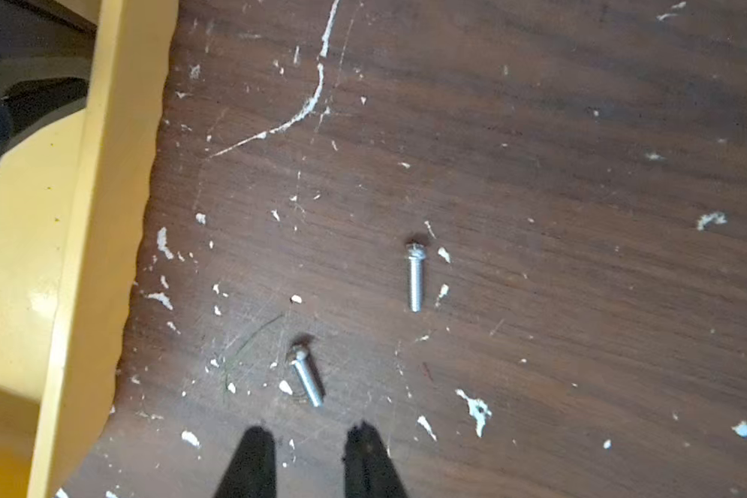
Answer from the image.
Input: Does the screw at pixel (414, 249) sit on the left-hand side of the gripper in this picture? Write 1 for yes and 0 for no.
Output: 0
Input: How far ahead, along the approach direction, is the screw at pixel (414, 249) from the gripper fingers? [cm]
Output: The screw at pixel (414, 249): 9.8 centimetres.
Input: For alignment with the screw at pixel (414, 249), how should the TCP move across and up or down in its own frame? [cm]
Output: Move 4.2 centimetres right and 2.1 centimetres down.
